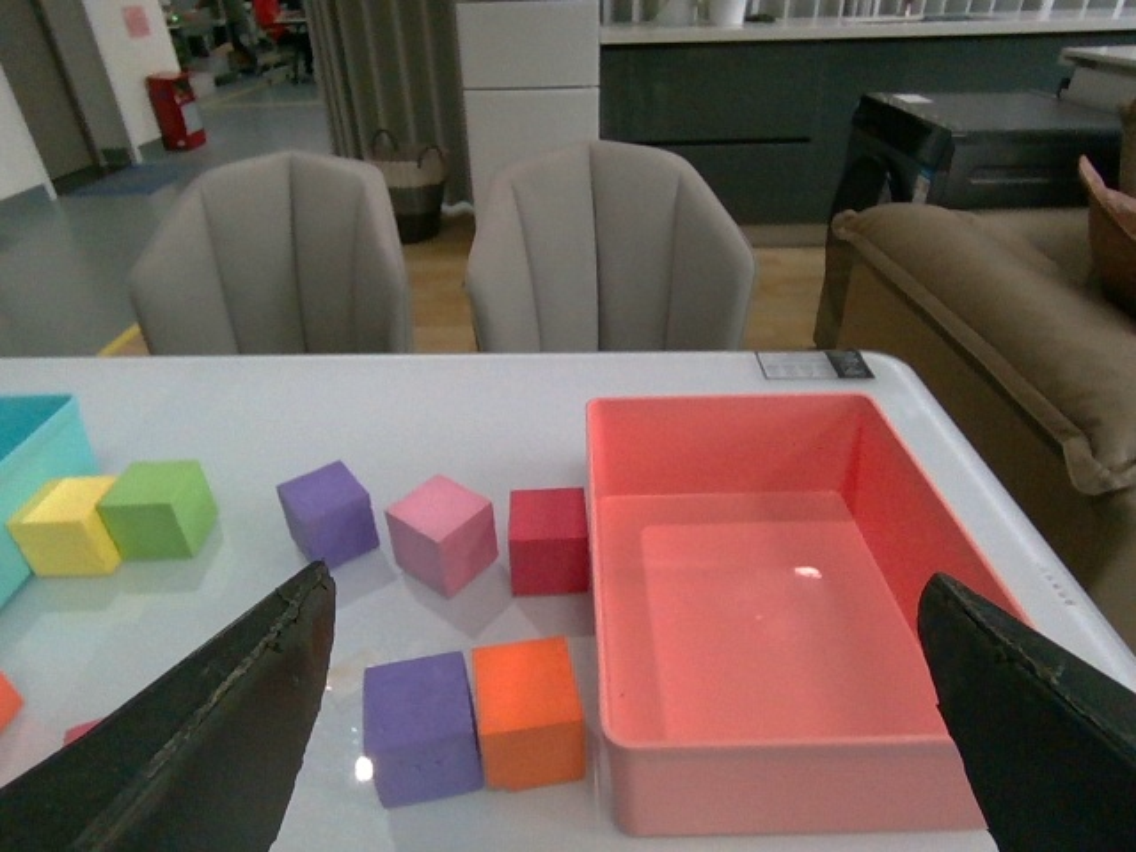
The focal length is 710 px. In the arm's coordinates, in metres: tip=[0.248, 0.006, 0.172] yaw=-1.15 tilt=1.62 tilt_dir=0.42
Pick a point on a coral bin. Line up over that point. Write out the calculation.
Coral bin: pixel (781, 788)
Going straight down, the gripper lands: below the picture
Gap right in the picture ≈ 0.095 m
Gap up in the picture ≈ 0.163 m
Picture right, in the arm's axes = (cos(yaw), sin(yaw)) = (cos(-1.15), sin(-1.15)) = (0.408, -0.913)
Picture up, in the arm's axes = (-sin(yaw), cos(yaw)) = (0.913, 0.408)
Move = gap right × picture right + gap up × picture up = 0.095 × (0.408, -0.913) + 0.163 × (0.913, 0.408) = (0.188, -0.020) m
New position = tip + move = (0.248, 0.006) + (0.188, -0.020) = (0.436, -0.014) m
Length of the move = √(0.188² + (-0.020)²) = 0.189 m
Lined up before the move (within 0.02 m)? 0.189 ≥ 0.02, so no
